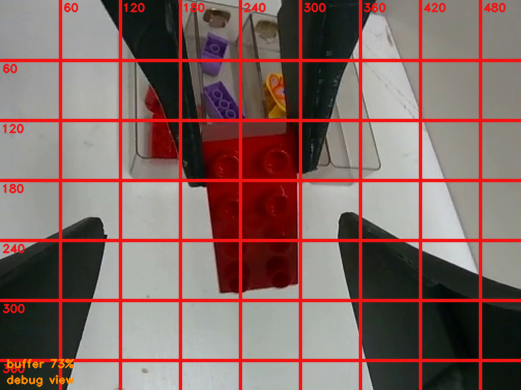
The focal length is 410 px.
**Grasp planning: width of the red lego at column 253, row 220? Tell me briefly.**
For the red lego at column 253, row 220, the width is 3.1 cm.

